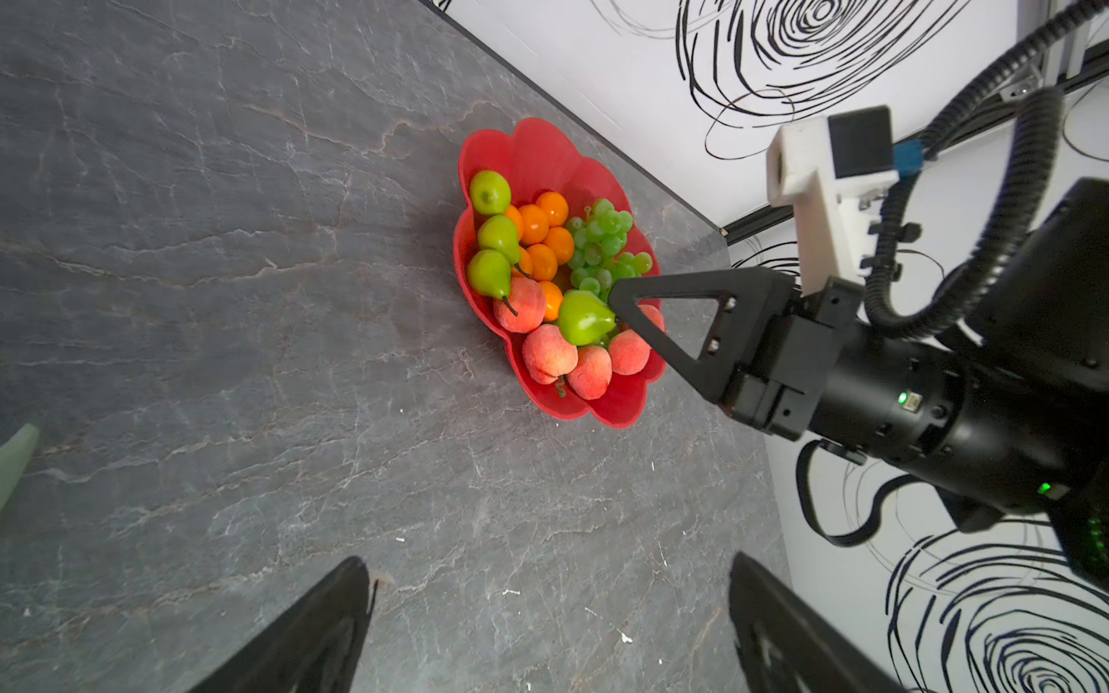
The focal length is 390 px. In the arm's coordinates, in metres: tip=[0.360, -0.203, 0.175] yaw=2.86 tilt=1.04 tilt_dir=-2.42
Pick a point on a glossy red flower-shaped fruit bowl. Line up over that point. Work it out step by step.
Glossy red flower-shaped fruit bowl: pixel (618, 414)
Going straight down, the gripper lands at: (338, 538)
Gap right in the picture ≈ 0.192 m
Gap up in the picture ≈ 0.081 m
Picture right, in the arm's axes = (cos(yaw), sin(yaw)) = (cos(2.86), sin(2.86)) = (-0.961, 0.278)
Picture up, in the arm's axes = (-sin(yaw), cos(yaw)) = (-0.278, -0.961)
Move = gap right * picture right + gap up * picture up = 0.192 * (-0.961, 0.278) + 0.081 * (-0.278, -0.961) = (-0.207, -0.024) m
Goal = tip + move = (0.360, -0.203) + (-0.207, -0.024) = (0.153, -0.227) m
Length of the move = sqrt((-0.207)^2 + (-0.024)^2) = 0.208 m
Lined up to begin with (within 0.02 m)? 0.208 >= 0.02, so no
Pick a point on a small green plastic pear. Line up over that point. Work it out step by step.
Small green plastic pear: pixel (584, 317)
Going straight down, the gripper lands at: (338, 538)
Gap right in the picture ≈ 0.141 m
Gap up in the picture ≈ 0.145 m
Picture right, in the arm's axes = (cos(yaw), sin(yaw)) = (cos(2.86), sin(2.86)) = (-0.961, 0.278)
Picture up, in the arm's axes = (-sin(yaw), cos(yaw)) = (-0.278, -0.961)
Move = gap right * picture right + gap up * picture up = 0.141 * (-0.961, 0.278) + 0.145 * (-0.278, -0.961) = (-0.176, -0.100) m
Goal = tip + move = (0.360, -0.203) + (-0.176, -0.100) = (0.184, -0.303) m
Length of the move = sqrt((-0.176)^2 + (-0.100)^2) = 0.202 m
Lined up to begin with (within 0.02 m)? 0.202 >= 0.02, so no
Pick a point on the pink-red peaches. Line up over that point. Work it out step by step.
Pink-red peaches: pixel (549, 357)
Going straight down, the gripper lands at: (338, 538)
Gap right in the picture ≈ 0.115 m
Gap up in the picture ≈ 0.111 m
Picture right, in the arm's axes = (cos(yaw), sin(yaw)) = (cos(2.86), sin(2.86)) = (-0.961, 0.278)
Picture up, in the arm's axes = (-sin(yaw), cos(yaw)) = (-0.278, -0.961)
Move = gap right * picture right + gap up * picture up = 0.115 * (-0.961, 0.278) + 0.111 * (-0.278, -0.961) = (-0.141, -0.075) m
Goal = tip + move = (0.360, -0.203) + (-0.141, -0.075) = (0.219, -0.278) m
Length of the move = sqrt((-0.141)^2 + (-0.075)^2) = 0.160 m
Lined up to begin with (within 0.02 m)? 0.160 >= 0.02, so no
